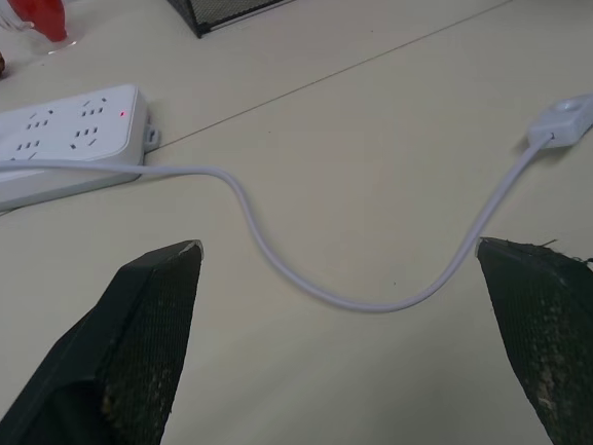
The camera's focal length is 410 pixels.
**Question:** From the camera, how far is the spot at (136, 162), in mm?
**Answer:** Approx. 280 mm

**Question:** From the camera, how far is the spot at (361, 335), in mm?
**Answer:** Approx. 172 mm

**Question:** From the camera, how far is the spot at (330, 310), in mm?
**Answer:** Approx. 186 mm

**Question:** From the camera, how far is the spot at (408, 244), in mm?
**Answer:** Approx. 205 mm

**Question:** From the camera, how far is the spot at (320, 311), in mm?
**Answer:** Approx. 186 mm

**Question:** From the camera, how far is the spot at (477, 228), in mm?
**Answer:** Approx. 204 mm

